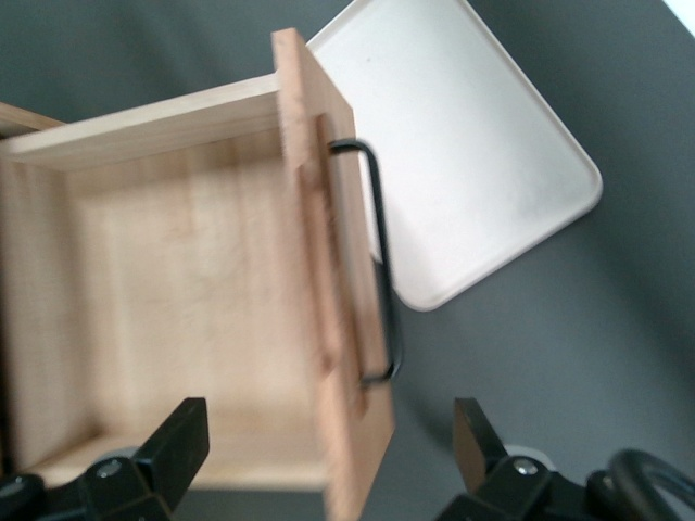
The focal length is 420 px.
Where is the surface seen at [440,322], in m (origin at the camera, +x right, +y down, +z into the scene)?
(0.113, 0.080, 0.540)

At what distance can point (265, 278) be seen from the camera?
1.141 ft

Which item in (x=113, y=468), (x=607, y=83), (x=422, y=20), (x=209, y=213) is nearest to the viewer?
(x=113, y=468)

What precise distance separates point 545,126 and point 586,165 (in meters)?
0.067

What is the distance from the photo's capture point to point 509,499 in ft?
0.270

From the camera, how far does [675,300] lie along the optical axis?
47.1 centimetres

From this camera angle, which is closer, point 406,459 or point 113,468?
point 113,468

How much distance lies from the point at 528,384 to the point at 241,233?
15.41 inches

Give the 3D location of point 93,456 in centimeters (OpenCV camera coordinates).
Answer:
(-21.3, 16.2, 34.2)

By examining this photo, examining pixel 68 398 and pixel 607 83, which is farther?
pixel 607 83

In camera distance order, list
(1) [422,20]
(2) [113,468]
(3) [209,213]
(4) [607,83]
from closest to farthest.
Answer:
(2) [113,468], (3) [209,213], (4) [607,83], (1) [422,20]

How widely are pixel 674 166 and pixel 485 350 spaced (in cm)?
30.0

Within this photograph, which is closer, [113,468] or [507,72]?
[113,468]

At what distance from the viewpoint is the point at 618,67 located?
482 mm

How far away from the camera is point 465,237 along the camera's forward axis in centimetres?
52.9

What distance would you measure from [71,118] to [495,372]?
30.13 inches

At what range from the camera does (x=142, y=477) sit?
3.89 inches

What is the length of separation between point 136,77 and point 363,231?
0.549 m

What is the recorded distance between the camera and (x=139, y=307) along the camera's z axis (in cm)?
37.8

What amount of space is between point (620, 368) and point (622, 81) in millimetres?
334

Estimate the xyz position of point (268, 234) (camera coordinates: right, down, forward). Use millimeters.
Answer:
(-69, -22, 346)

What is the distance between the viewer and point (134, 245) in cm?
37.9

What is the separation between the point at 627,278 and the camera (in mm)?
483
